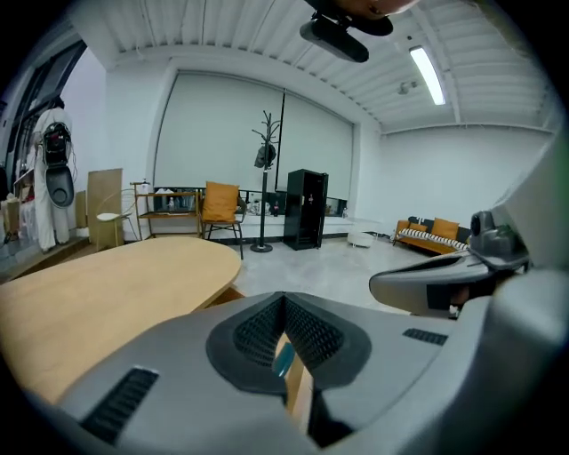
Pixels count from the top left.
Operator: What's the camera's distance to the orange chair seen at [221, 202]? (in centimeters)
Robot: 143.0 centimeters.
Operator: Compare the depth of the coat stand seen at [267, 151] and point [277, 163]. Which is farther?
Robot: Point [277, 163].
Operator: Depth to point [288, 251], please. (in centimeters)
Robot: 173.3 centimeters.
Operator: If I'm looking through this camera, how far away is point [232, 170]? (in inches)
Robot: 67.7 inches.
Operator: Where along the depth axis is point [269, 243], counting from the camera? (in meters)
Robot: 2.002 meters.
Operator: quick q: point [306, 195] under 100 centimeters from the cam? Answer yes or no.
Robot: No.
